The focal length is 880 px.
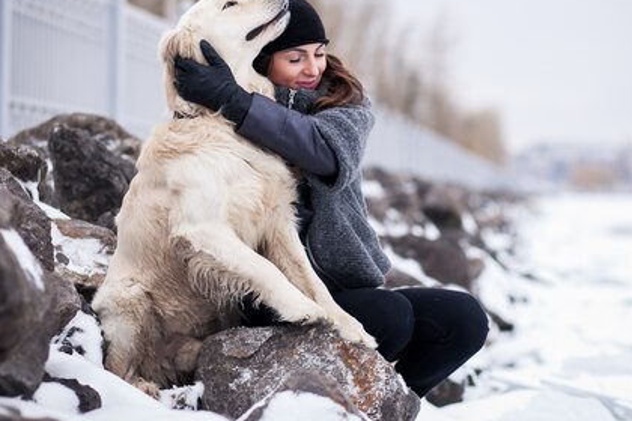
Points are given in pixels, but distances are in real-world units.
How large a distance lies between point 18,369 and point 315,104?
1.66 m

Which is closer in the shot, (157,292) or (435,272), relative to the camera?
(157,292)

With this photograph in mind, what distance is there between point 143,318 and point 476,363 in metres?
2.72

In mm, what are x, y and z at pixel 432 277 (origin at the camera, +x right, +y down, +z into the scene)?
(942, 540, 7075)

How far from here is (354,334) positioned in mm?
3279

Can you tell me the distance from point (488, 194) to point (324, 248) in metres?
33.1

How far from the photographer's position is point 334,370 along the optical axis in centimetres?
321

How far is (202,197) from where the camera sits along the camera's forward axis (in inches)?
123

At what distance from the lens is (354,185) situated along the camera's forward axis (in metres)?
3.70

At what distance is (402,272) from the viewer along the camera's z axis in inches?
223

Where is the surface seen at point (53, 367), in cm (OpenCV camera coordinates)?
(-82, 49, 282)

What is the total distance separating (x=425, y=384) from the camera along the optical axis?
387 cm

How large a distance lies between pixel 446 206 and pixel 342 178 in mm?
8434

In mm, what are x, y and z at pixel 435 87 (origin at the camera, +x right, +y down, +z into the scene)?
(6789, -6958, 49326)

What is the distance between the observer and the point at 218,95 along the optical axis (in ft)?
10.6

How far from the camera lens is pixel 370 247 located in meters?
3.71

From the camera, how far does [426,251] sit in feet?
23.6

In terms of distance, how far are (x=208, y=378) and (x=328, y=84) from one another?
1305 mm

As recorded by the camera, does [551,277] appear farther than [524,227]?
No

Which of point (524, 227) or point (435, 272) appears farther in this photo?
point (524, 227)

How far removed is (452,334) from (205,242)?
126 centimetres

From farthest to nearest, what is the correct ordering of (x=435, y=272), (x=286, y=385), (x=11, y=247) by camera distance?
(x=435, y=272)
(x=286, y=385)
(x=11, y=247)

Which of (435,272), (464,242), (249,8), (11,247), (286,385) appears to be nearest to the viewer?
(11,247)
